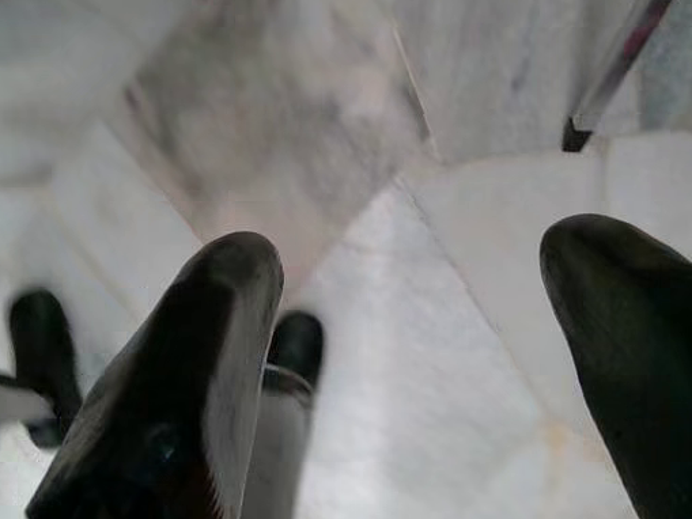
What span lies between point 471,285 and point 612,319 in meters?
0.534

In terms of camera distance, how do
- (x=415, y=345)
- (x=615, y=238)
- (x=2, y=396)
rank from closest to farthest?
1. (x=615, y=238)
2. (x=2, y=396)
3. (x=415, y=345)

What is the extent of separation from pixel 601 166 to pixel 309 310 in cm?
34.8

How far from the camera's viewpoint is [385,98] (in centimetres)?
57.7

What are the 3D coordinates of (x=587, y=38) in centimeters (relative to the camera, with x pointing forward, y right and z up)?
(57.5, 25.1, 22.9)

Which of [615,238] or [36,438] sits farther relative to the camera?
[36,438]

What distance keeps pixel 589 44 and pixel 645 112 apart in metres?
0.093

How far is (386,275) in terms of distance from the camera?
598 millimetres

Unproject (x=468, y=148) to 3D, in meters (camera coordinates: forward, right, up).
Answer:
(0.585, 0.130, 0.117)

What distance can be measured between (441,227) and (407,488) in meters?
0.303

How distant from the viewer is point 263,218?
0.586 metres

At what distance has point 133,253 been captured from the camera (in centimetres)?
58.6

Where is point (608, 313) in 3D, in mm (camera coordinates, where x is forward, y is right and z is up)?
(80, 38, -8)

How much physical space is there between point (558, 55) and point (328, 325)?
374 millimetres

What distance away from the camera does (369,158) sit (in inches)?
22.96

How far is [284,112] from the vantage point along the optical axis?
575mm

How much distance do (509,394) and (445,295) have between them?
5.32 inches

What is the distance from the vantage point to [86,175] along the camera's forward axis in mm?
574

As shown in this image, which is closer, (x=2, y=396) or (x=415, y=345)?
(x=2, y=396)

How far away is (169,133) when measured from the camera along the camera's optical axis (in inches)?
22.54

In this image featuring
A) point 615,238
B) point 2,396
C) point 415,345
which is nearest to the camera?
point 615,238

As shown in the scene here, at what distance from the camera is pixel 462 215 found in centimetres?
59.3
